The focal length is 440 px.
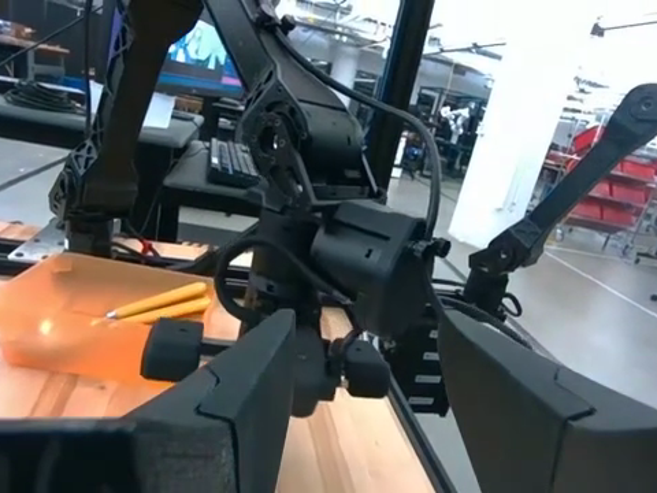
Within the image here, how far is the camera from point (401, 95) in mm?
566

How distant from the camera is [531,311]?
3.273 m

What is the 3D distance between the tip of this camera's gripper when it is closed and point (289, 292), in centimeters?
20.1

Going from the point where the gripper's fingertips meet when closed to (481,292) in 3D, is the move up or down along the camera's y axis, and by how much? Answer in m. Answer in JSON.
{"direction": "down", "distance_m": 0.055}

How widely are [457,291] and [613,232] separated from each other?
17.673ft

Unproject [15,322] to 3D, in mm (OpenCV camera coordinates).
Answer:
(-277, 67, 388)

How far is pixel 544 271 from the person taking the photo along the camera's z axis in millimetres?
4322

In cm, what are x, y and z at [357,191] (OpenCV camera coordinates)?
(2.1, -4.0, 31.9)

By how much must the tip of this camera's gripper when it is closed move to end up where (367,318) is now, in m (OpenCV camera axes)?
(0.013, 0.022, 0.152)

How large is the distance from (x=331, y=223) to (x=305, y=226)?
0.019m

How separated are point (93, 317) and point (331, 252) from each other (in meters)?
0.248

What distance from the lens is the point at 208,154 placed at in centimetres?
112.2

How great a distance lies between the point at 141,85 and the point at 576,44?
165.44 inches

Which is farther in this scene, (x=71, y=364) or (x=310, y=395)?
(x=71, y=364)

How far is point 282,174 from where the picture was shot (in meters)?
0.286

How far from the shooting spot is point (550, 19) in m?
3.685

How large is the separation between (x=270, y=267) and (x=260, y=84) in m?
0.127

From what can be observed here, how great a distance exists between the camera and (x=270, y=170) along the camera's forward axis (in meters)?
0.288

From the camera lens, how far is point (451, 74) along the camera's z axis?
5.099 metres

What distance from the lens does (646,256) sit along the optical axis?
16.073 ft

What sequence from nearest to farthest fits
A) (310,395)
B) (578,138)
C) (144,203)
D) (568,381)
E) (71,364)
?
(568,381) < (310,395) < (71,364) < (144,203) < (578,138)

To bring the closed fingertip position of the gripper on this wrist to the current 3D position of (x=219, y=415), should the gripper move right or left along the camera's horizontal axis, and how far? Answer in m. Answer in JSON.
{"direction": "left", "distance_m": 0.024}

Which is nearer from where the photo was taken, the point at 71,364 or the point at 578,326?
the point at 71,364

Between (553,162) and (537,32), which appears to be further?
(553,162)

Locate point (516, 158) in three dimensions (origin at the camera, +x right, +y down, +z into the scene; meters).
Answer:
(1.668, -0.783, 3.928)

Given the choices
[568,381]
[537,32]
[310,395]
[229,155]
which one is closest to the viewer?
[568,381]

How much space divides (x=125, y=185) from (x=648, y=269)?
5908mm
